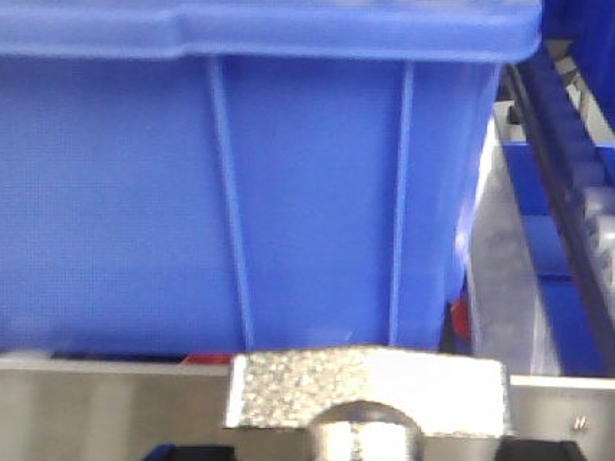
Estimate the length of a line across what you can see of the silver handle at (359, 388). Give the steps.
Physical size: about 4.2 cm
Endpoints: (230, 383), (506, 395)
Apparent size = sqrt((506 - 230)^2 + (395 - 383)^2) = 276 px
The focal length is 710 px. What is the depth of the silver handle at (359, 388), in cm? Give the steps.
Distance from the camera = focal length * physical size / apparent size = 710 * 4.2 / 276 = 10.8 cm
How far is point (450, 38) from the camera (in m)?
0.231
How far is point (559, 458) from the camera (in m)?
0.107
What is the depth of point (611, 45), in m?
0.543
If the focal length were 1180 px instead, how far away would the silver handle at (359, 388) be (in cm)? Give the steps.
Distance from the camera = focal length * physical size / apparent size = 1180 * 4.2 / 276 = 18.0 cm
